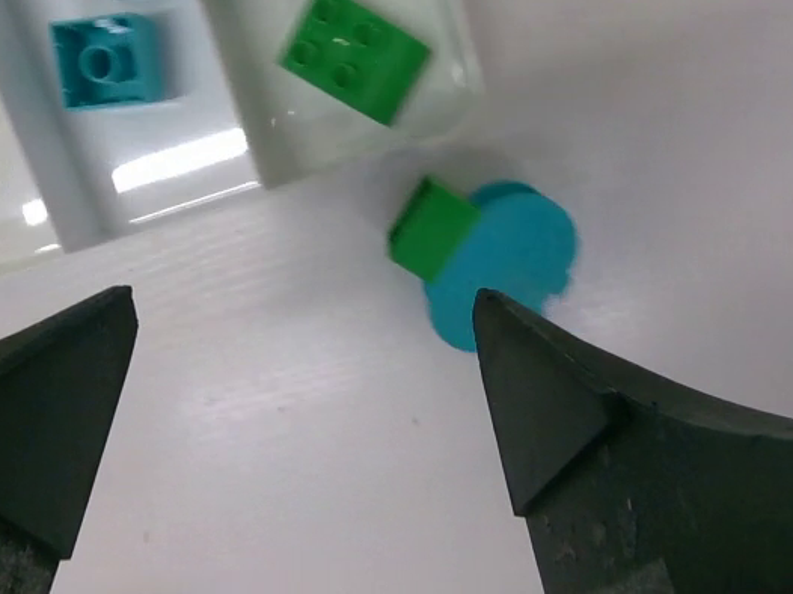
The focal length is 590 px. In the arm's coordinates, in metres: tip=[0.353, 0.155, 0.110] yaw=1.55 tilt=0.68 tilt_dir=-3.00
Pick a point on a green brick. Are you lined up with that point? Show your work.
Green brick: pixel (353, 55)
Spot straight below the gripper: (343, 227)
Gap right in the image ≈ 0.006 m
Gap up in the image ≈ 0.066 m
Image right, in the arm's axes = (cos(yaw), sin(yaw)) = (cos(1.55), sin(1.55)) = (0.021, 1.000)
Image up, in the arm's axes = (-sin(yaw), cos(yaw)) = (-1.000, 0.021)
Move = gap right · image right + gap up · image up = 0.006 · (0.021, 1.000) + 0.066 · (-1.000, 0.021) = (-0.066, 0.007) m
New position = tip + move = (0.353, 0.155) + (-0.066, 0.007) = (0.287, 0.162) m
Distance to move = √((-0.066)² + 0.007²) = 0.066 m
Lined up (within 0.02 m)? 0.066 ≥ 0.02, so no
